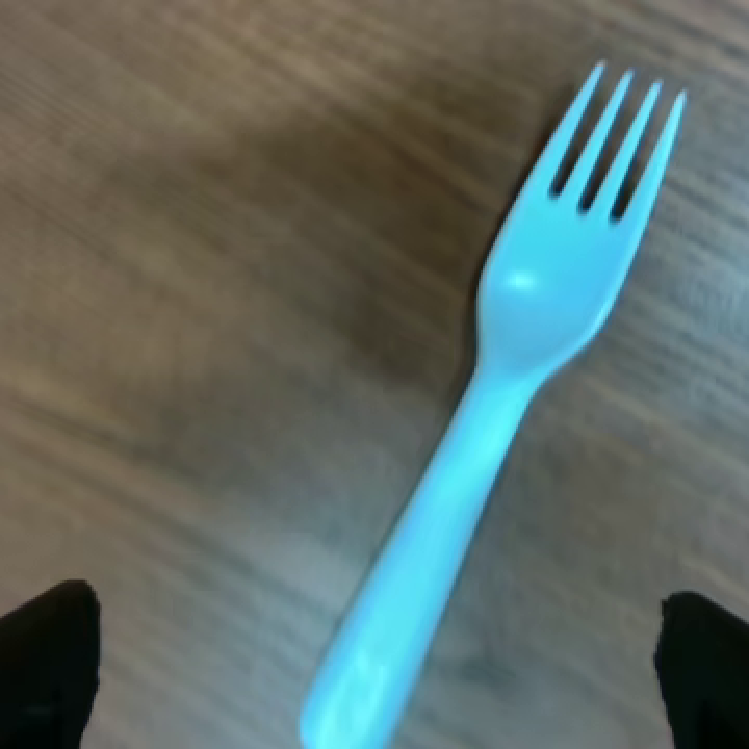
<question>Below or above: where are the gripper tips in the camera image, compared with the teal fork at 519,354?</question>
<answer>below</answer>
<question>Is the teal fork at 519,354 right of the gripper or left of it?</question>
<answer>right</answer>
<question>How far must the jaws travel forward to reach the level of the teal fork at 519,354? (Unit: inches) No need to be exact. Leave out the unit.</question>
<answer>2</answer>
